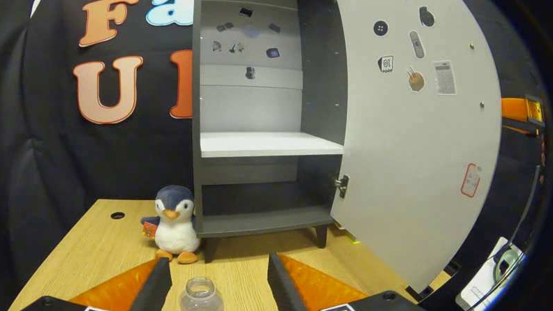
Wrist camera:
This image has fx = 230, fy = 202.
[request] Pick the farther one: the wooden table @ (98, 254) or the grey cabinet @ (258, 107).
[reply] The grey cabinet
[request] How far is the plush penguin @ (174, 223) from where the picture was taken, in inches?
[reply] 18.1 in
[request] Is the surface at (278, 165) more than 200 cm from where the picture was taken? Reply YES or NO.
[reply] NO
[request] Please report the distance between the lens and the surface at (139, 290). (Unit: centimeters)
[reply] 8.0 cm
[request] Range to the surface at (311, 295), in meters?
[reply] 0.093 m
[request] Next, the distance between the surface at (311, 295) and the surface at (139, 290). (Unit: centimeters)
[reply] 9.1 cm
